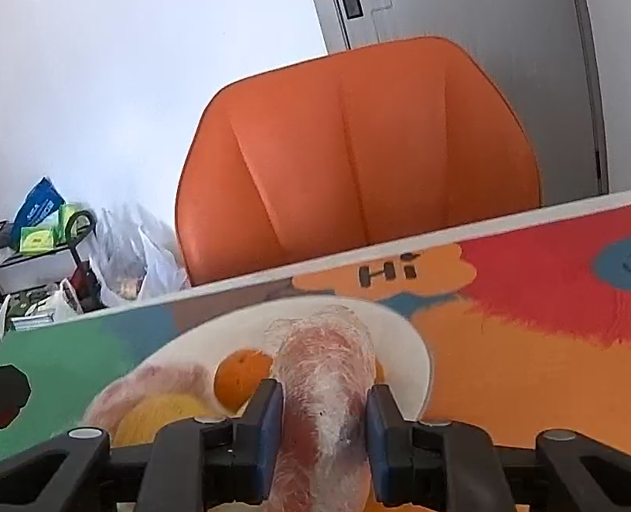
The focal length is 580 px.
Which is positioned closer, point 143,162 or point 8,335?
point 8,335

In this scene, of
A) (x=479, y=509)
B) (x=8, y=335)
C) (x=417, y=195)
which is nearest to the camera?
(x=479, y=509)

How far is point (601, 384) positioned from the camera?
0.296 metres

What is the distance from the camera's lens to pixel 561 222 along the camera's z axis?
490 mm

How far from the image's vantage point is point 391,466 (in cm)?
9.2

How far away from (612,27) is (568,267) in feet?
4.783

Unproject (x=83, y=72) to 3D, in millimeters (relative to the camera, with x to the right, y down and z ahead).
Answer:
(-817, -646, 1842)

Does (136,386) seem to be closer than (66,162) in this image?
Yes

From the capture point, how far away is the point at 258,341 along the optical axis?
39.3 centimetres

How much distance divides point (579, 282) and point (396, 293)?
0.145 meters

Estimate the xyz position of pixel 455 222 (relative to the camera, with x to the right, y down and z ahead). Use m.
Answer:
(0.179, -0.044, 0.727)

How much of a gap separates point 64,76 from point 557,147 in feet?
5.783

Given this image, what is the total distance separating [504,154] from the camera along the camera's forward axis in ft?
2.169

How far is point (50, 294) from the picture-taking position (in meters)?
1.809

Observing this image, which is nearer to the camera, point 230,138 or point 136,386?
point 136,386

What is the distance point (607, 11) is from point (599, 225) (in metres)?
1.411

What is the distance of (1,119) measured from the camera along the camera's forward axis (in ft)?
6.303

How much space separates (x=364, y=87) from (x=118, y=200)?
1.503 metres

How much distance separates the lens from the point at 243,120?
0.771m

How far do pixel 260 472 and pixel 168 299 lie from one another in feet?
1.616

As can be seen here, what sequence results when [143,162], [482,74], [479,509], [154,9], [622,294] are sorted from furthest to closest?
[143,162] > [154,9] > [482,74] > [622,294] > [479,509]

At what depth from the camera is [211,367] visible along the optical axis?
0.382 m

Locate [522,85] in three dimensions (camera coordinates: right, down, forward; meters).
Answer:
(0.693, -0.576, 1.792)
